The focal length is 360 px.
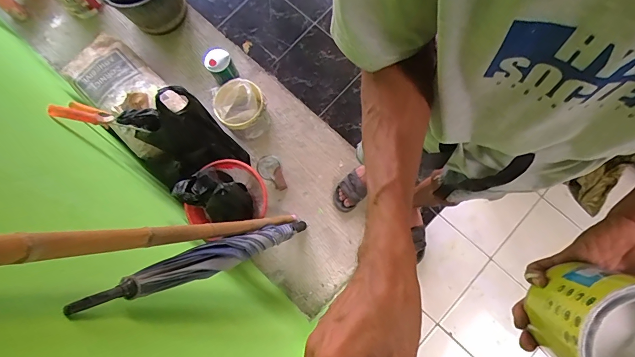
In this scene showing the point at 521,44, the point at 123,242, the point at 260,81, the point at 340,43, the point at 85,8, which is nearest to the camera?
the point at 521,44

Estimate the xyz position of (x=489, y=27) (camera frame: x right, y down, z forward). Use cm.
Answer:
(11.2, -9.9, 23.7)

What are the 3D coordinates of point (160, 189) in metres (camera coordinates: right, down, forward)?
(-0.534, 0.038, 1.231)

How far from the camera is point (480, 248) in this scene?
4.416 ft

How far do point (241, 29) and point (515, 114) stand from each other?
4.843ft

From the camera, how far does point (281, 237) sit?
41.99 inches

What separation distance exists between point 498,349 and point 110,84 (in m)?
1.753

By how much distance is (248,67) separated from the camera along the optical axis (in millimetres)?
1487

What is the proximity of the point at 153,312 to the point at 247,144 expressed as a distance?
947 millimetres

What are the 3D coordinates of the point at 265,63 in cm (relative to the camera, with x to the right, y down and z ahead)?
(-21.7, -48.1, 151.2)

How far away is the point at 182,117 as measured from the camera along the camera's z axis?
120.5 cm

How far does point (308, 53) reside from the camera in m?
1.525

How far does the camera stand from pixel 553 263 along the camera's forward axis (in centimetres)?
37.6

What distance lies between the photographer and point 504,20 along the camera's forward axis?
0.740 feet

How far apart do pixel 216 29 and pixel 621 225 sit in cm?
157.3

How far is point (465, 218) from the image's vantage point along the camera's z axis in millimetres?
1343

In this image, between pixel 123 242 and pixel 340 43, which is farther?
pixel 123 242

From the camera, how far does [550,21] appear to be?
0.217 meters

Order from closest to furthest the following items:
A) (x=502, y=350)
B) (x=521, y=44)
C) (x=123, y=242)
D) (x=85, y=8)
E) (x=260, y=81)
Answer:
1. (x=521, y=44)
2. (x=123, y=242)
3. (x=502, y=350)
4. (x=260, y=81)
5. (x=85, y=8)

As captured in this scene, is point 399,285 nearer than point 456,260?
Yes

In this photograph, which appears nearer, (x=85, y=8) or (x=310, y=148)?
(x=310, y=148)

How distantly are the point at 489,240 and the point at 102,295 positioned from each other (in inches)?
50.50

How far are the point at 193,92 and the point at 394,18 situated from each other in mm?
1328
